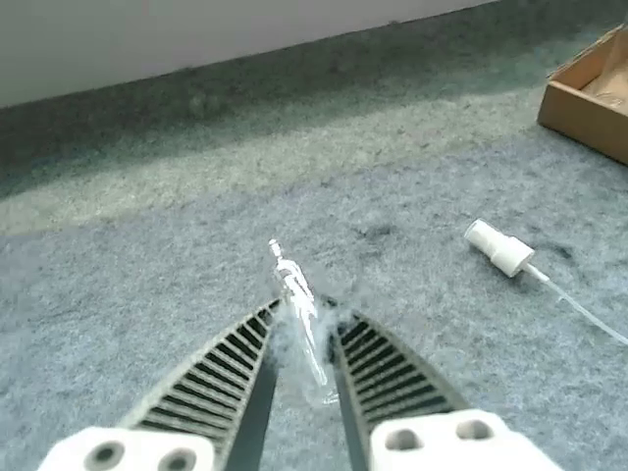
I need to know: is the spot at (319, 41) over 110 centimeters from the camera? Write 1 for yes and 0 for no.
0
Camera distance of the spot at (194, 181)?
39 centimeters
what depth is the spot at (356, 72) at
46 centimeters
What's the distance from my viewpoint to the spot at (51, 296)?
33 centimeters
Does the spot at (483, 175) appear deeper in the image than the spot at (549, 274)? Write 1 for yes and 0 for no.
1
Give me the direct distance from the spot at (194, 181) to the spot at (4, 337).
18 centimeters
